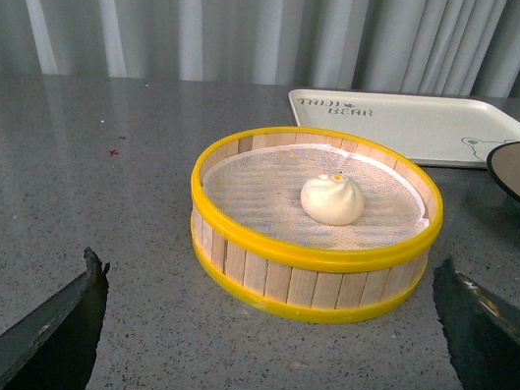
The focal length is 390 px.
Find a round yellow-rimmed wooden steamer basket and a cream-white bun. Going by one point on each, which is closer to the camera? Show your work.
Round yellow-rimmed wooden steamer basket: pixel (311, 291), depth ≈ 27.9 cm
Cream-white bun: pixel (332, 198), depth ≈ 34.3 cm
Depths: 27.9 < 34.3
Closer: round yellow-rimmed wooden steamer basket
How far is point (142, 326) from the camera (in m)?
0.28
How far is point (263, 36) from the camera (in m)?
0.76
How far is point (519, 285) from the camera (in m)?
0.34
